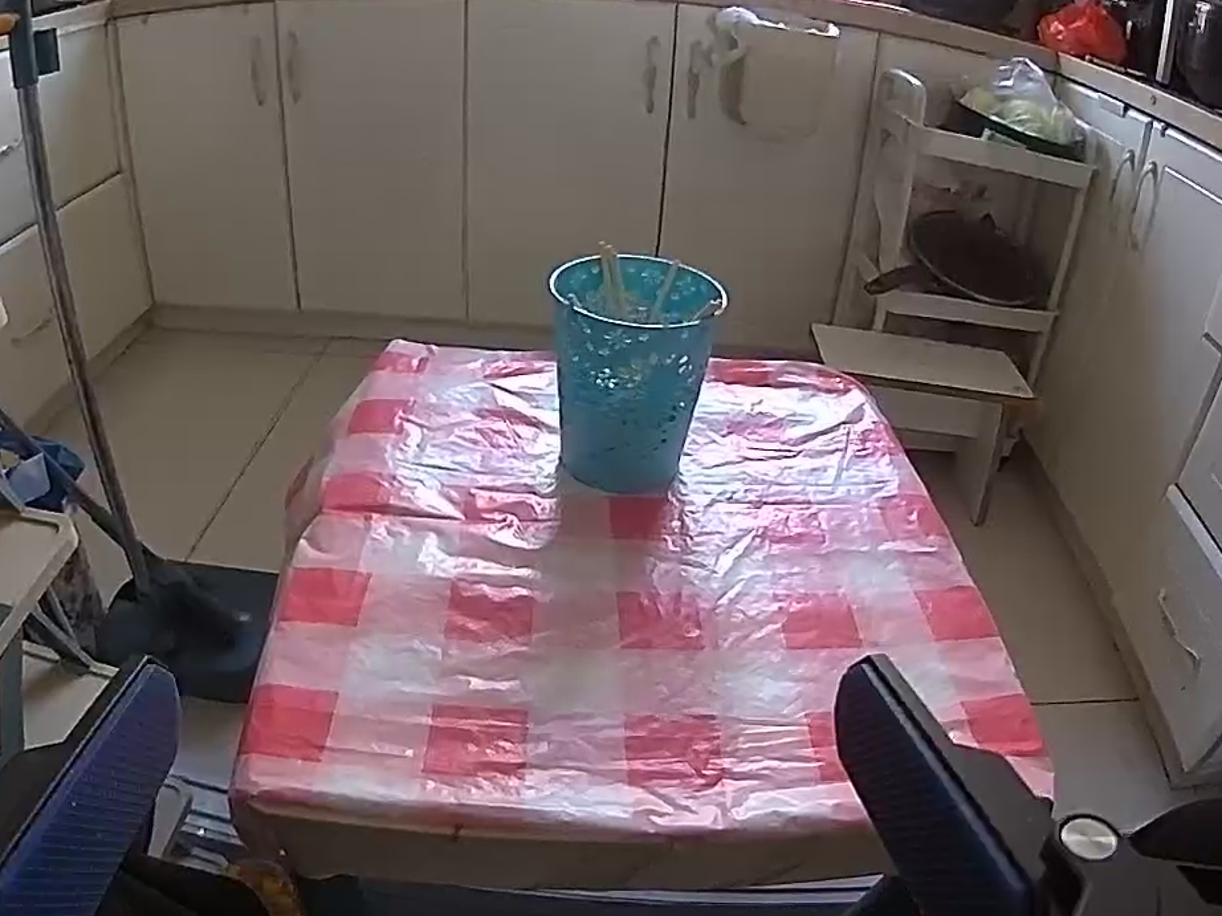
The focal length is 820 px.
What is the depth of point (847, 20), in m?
1.218
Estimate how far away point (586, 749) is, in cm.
44.4
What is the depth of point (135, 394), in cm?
157.1
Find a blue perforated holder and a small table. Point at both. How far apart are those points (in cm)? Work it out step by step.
Blue perforated holder: pixel (631, 373), depth ~ 58.5 cm
Small table: pixel (648, 634), depth ~ 52.5 cm
Gap across the image ~ 17.7 cm
Depth gap = 58.5 - 52.5 = 6.0 cm
Distance = sqrt(gap across the image**2 + depth gap**2) = sqrt(17.7**2 + 6.0**2) = 18.7 cm
